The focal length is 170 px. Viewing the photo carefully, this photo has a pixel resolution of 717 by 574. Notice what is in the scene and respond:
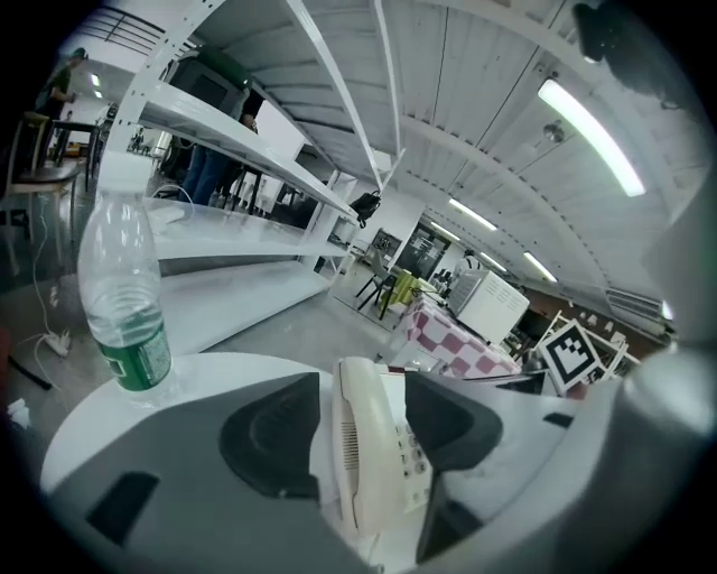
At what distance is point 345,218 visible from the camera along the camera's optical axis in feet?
17.404

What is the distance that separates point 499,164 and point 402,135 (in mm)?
1774

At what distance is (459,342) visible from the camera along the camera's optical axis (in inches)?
24.16

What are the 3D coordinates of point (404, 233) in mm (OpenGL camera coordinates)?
(1322, 1701, -4962)

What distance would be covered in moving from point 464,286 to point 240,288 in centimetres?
146.1

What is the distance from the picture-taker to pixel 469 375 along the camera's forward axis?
61.7 centimetres

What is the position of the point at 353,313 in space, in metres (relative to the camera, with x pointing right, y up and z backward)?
(-0.105, -0.305, -2.106)

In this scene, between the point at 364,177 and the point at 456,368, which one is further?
the point at 364,177

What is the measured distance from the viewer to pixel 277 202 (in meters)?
2.603

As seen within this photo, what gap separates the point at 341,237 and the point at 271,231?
4642mm

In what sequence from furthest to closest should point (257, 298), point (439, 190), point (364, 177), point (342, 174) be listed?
point (439, 190) → point (342, 174) → point (364, 177) → point (257, 298)

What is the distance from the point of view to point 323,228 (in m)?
2.070

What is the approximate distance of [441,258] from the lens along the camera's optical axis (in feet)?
15.880

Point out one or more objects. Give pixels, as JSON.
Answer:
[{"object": "green label", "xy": [139, 361]}]

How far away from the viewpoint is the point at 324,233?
2.120 meters

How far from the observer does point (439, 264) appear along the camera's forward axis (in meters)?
4.932

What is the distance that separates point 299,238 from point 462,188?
3.758 metres

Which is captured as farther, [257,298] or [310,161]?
[310,161]
